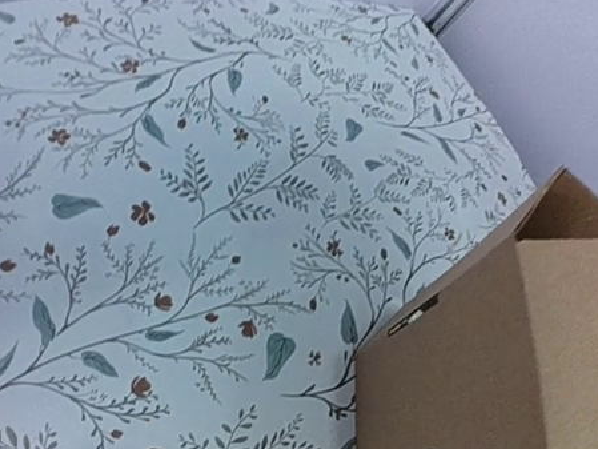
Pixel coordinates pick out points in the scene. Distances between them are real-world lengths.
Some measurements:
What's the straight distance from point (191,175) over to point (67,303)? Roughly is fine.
5 inches

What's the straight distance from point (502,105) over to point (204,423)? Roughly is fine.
24 inches

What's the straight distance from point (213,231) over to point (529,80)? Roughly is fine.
21 inches

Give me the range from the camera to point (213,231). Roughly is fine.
12 inches

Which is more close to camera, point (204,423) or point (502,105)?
point (204,423)

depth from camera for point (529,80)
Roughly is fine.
23 inches

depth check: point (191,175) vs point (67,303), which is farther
point (191,175)

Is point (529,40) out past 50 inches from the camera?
no

